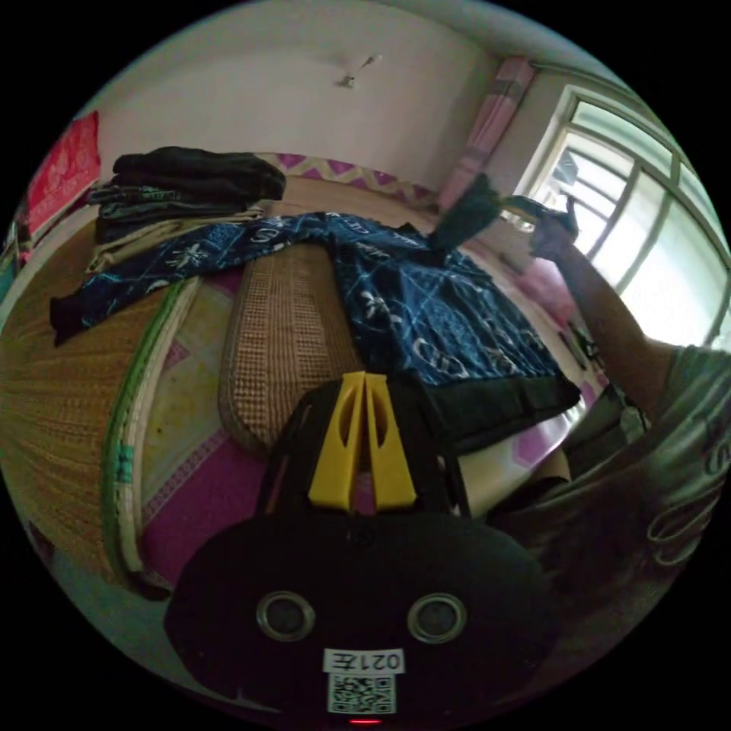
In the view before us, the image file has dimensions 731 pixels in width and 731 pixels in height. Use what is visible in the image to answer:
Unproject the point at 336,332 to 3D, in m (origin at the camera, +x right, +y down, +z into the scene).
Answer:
(-0.047, -0.053, 0.285)

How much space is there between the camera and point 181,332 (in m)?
0.215

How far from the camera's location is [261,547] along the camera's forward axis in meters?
0.041

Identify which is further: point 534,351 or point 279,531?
point 534,351

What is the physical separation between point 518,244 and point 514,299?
1.133 m

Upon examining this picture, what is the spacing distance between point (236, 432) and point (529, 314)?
3.059 feet

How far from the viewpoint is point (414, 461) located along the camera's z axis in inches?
2.82

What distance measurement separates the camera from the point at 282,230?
0.420 m

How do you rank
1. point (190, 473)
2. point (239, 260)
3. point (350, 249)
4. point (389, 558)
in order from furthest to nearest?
1. point (350, 249)
2. point (239, 260)
3. point (190, 473)
4. point (389, 558)

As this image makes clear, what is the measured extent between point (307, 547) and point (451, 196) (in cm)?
248.5

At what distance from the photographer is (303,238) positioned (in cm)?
41.4

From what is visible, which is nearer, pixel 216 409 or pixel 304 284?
pixel 216 409

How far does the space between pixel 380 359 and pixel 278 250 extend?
1.073ft

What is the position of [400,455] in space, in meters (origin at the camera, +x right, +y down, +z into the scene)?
(0.011, 0.031, 0.074)

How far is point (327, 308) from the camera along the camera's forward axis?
0.311 meters

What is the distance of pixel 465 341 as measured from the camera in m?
0.375

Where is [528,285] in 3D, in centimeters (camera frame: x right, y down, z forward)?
(89.3, -49.2, 96.6)

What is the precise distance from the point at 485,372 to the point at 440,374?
9.8cm

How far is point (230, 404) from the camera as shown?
0.170 m

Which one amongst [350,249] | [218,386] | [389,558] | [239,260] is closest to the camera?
[389,558]

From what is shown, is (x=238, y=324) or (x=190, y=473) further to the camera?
(x=238, y=324)

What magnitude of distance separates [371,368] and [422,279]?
1.040 feet

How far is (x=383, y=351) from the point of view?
259 millimetres
